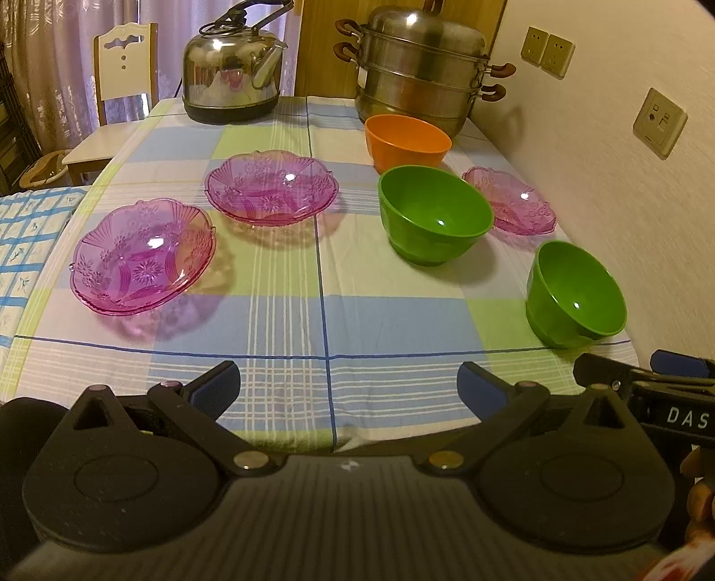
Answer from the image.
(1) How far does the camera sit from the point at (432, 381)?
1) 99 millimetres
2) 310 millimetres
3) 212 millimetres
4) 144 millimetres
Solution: 2)
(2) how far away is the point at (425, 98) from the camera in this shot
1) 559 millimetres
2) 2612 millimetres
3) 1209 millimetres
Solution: 1)
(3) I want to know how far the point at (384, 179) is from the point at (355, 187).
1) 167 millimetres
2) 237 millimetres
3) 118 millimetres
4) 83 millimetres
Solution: 3)
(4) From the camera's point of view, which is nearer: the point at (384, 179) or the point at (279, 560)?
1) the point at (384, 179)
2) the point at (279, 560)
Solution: 2)
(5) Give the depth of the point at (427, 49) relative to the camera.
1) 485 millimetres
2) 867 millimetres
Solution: 1)
